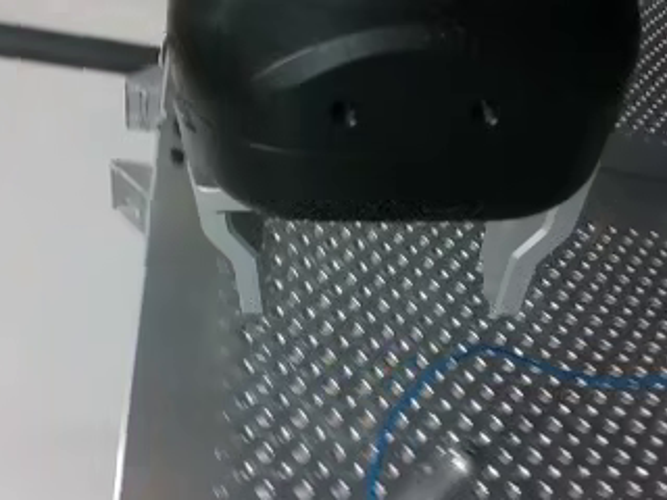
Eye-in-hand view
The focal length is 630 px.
Which is farther from the spot the photo was taken from, point (38, 342) or point (142, 201)?
point (142, 201)

Which of these is closer to the viewer: point (330, 232) or point (78, 88)?
point (330, 232)

I'm wondering how far point (407, 271) is from point (78, 88). Give it in meters. A rough figure will do.
0.32

Give an estimate of the distance between point (330, 232) and point (142, 201). Give it in meters. A rough figure will do.
0.13

Quick one: depth of point (405, 371) in meters? A rough figure will do.
0.39

Using depth, how far is point (405, 371) from point (38, 342) in meters? A rough figure will do.
0.22

